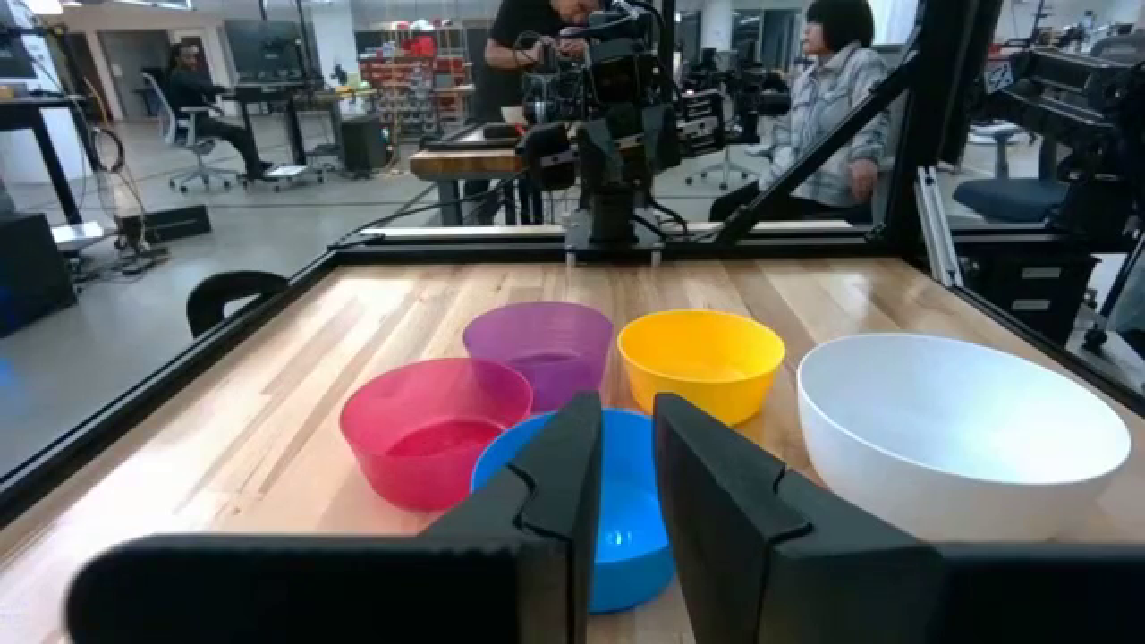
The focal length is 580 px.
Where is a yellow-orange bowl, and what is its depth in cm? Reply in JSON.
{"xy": [702, 355], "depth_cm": 49.6}
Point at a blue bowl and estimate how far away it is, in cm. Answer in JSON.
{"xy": [634, 566], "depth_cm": 25.0}
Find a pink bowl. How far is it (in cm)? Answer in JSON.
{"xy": [435, 408], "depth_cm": 42.1}
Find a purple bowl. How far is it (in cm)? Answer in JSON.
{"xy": [546, 338], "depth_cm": 52.8}
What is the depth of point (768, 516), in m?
0.06
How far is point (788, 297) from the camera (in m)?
0.67
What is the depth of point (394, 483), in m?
0.33
